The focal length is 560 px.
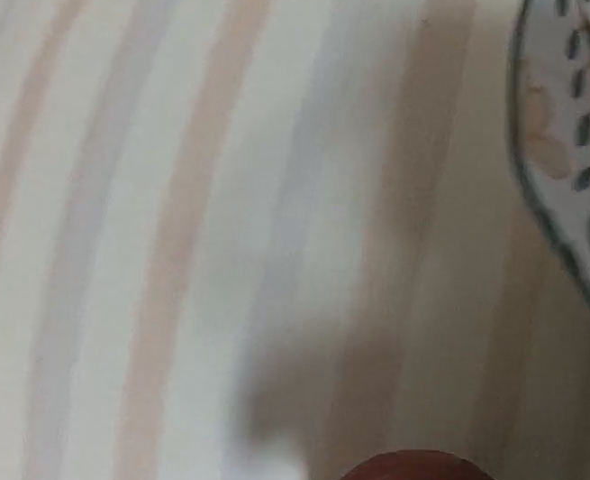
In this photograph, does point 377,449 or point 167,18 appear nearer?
point 377,449

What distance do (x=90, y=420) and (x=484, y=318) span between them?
0.122 meters

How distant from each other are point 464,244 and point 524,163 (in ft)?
0.112

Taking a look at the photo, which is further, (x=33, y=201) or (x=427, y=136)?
(x=33, y=201)

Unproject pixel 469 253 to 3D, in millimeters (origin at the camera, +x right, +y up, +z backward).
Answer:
(47, -3, -145)

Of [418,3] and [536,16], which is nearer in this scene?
[536,16]

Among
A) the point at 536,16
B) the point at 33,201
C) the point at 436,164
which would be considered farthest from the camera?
the point at 33,201

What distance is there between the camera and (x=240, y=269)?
0.158 m

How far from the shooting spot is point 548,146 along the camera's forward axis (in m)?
0.124

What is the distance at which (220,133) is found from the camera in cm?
16.9

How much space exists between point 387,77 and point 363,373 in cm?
8.8

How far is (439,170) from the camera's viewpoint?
15.2 centimetres

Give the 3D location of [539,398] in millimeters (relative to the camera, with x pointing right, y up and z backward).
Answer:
(65, -41, -132)

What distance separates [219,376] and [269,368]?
15 mm

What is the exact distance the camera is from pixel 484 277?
14.3 cm

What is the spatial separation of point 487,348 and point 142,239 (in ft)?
0.350

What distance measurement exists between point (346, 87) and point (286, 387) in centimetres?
8.9

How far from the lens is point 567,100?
132mm

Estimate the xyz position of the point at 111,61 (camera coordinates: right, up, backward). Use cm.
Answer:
(-6.8, 6.7, -18.6)

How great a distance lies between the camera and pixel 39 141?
7.33 inches

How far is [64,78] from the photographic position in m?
0.190

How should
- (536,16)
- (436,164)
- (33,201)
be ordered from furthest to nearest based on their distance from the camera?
(33,201) > (436,164) > (536,16)

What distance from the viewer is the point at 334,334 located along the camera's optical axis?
0.148 m
